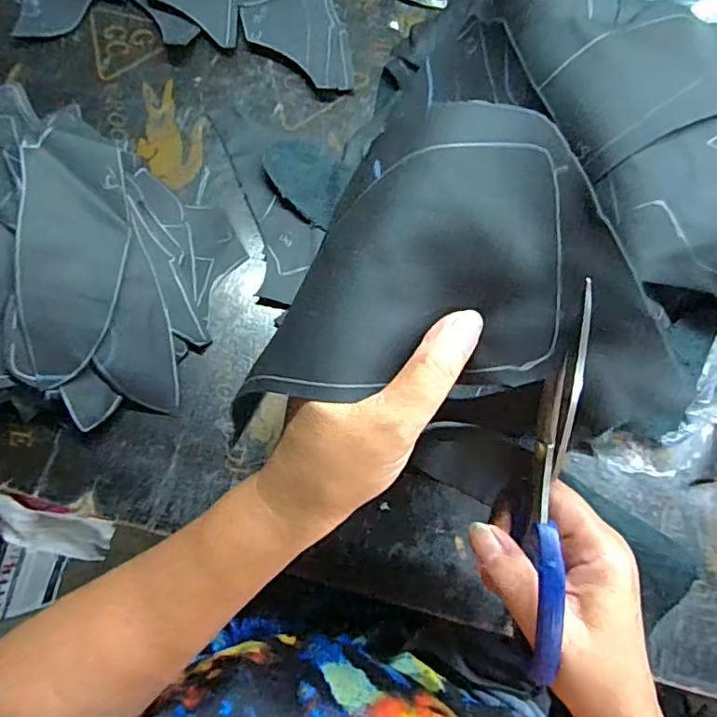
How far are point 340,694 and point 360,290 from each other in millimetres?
256

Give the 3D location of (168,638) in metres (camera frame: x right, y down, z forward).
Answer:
(-0.090, 0.132, 0.272)

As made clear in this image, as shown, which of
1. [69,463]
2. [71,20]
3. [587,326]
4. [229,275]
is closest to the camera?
[587,326]

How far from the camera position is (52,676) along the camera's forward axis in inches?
10.86

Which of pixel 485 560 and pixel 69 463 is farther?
pixel 69 463

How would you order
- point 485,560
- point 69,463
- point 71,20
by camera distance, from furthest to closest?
1. point 71,20
2. point 69,463
3. point 485,560

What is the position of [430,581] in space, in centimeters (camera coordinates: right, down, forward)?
(5.0, 15.3, 39.4)

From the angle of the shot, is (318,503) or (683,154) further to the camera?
(683,154)

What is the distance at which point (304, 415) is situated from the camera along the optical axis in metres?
0.238

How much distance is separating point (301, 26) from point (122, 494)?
42.4 centimetres

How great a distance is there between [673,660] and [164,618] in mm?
341

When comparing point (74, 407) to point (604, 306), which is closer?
point (604, 306)

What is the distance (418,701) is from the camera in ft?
1.139

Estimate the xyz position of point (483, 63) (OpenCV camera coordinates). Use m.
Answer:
(0.096, -0.227, 0.442)

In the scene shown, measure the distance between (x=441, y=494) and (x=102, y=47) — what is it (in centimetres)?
47.9

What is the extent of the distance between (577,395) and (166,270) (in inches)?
12.31

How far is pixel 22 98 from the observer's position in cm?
46.4

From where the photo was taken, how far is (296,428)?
24.0 centimetres

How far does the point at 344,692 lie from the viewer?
34.6 centimetres

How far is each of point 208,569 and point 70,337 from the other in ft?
0.722

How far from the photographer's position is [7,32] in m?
0.506

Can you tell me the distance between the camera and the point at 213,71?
1.665ft

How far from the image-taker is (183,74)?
1.661 ft
